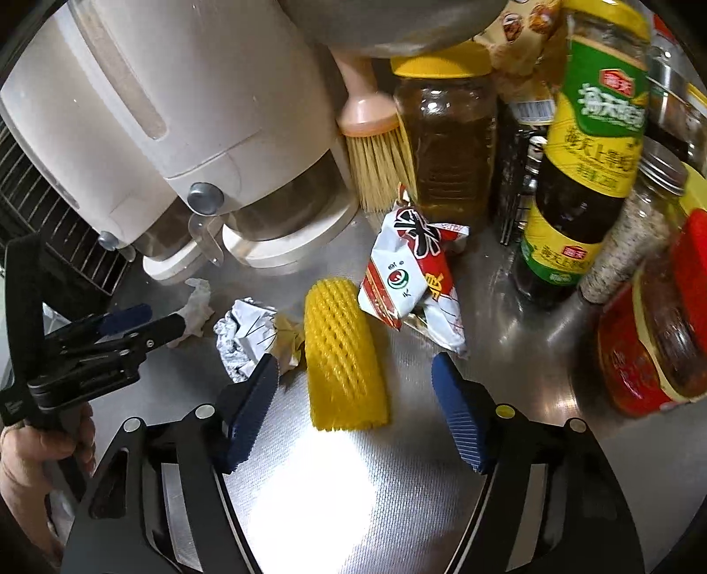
Input: Report the depth value at pixel [410, 375]. (in cm) No need to be exact.
Output: 16 cm
Input: Pixel [500, 356] — depth, in cm? No need to be exact.
Output: 15 cm
Input: Can you estimate how far pixel [410, 375] is from pixel [421, 316], in cm? No need to be exact.
Output: 4 cm
Input: I'm trying to figure out if pixel [294, 383] or pixel [465, 123] is closer to the camera. Which?
Output: pixel [465, 123]
Input: Measure pixel [500, 356] to pixel [465, 123], straight line. (in cm) No need to be exact.
Output: 14 cm
